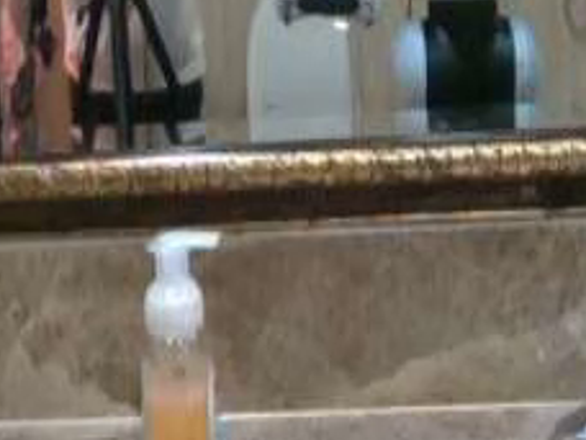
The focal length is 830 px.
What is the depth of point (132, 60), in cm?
180.5
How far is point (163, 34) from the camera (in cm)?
185.8
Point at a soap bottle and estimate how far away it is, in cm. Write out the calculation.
Pixel: (176, 376)
Endpoints: (142, 384), (211, 382)
Span in pixels = sqrt((211 - 142)**2 + (384 - 382)**2) = 69 px
True span ~ 4.9 cm
Depth = focal length * true span / span in pixels = 830 * 4.9 / 69 = 58.9 cm
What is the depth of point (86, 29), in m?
1.772
